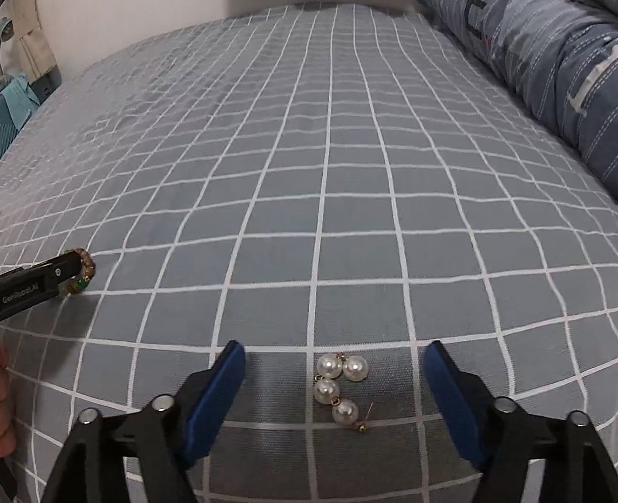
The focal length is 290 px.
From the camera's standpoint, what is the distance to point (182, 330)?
5.59 inches

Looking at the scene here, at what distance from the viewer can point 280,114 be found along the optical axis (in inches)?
11.97

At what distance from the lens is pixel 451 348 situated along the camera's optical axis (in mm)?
122

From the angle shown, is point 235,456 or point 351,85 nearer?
point 235,456

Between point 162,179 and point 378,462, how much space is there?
0.273 m

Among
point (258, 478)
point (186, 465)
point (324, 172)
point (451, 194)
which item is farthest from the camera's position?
point (324, 172)

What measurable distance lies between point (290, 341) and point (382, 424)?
0.059 metres

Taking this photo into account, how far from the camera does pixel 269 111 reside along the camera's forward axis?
1.029 feet

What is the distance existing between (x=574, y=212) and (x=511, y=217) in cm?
8.5

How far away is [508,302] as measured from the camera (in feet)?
0.428

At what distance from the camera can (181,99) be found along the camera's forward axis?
38.2 cm

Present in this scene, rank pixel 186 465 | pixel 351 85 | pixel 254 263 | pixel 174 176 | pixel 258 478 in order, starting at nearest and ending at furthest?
1. pixel 186 465
2. pixel 258 478
3. pixel 254 263
4. pixel 174 176
5. pixel 351 85

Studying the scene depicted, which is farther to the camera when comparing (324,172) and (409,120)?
(409,120)

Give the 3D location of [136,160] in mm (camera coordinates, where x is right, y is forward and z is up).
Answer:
(-200, 275, 106)

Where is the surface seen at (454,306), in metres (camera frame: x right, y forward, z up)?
(0.077, 0.136, -0.028)

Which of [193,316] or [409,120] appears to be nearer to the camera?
[193,316]

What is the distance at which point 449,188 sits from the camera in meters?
0.197

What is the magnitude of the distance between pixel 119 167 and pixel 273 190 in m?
0.213

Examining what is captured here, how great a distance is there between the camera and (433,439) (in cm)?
9.8

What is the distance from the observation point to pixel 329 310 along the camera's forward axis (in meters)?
0.143

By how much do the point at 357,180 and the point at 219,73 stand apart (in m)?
0.416

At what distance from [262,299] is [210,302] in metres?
0.031

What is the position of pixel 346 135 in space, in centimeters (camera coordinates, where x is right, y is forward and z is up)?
(3.4, 25.8, 11.2)
